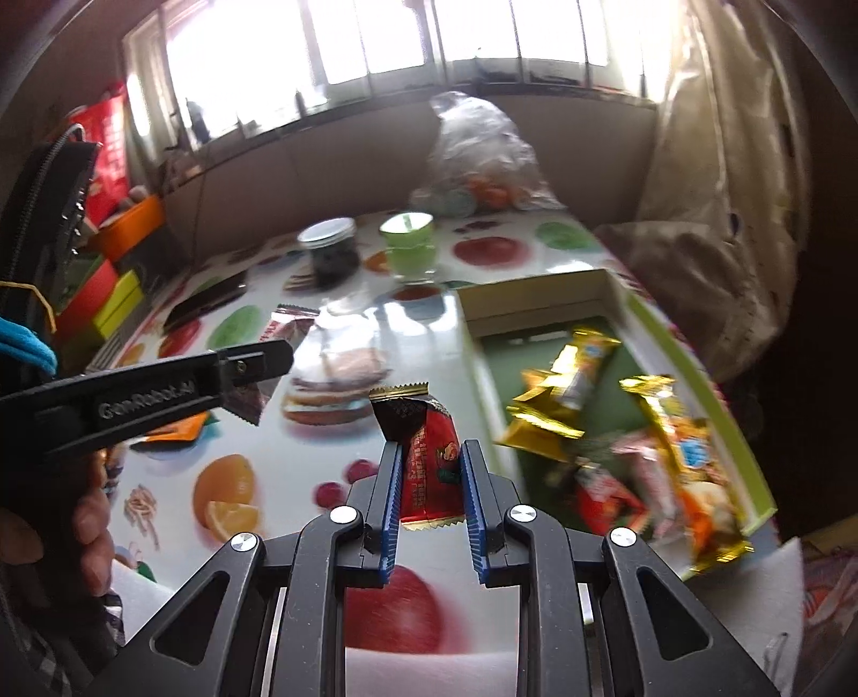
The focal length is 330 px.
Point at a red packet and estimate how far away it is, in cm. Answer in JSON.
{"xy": [412, 420], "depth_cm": 12.1}
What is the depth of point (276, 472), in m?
0.207
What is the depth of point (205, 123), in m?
0.448
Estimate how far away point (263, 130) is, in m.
0.476
